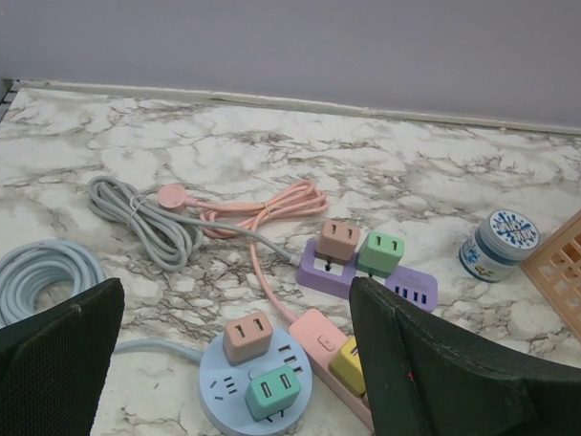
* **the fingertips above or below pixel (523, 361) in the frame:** above
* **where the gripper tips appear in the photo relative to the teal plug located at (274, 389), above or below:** above
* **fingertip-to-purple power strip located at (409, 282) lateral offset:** right by 18 cm
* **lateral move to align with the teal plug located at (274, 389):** right by 2 cm
